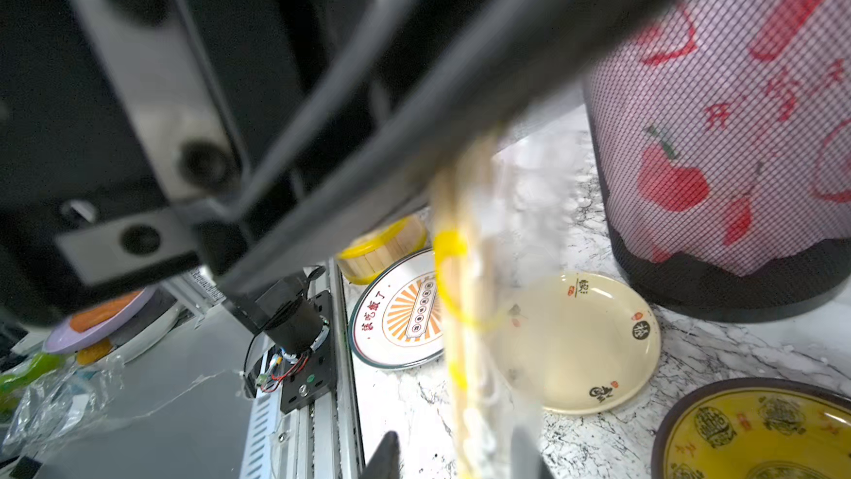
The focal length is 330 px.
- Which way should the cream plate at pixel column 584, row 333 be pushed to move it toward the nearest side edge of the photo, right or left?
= right
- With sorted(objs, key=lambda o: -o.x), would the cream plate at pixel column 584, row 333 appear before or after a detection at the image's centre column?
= before
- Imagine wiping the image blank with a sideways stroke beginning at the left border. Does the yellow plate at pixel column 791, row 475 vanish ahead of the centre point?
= no
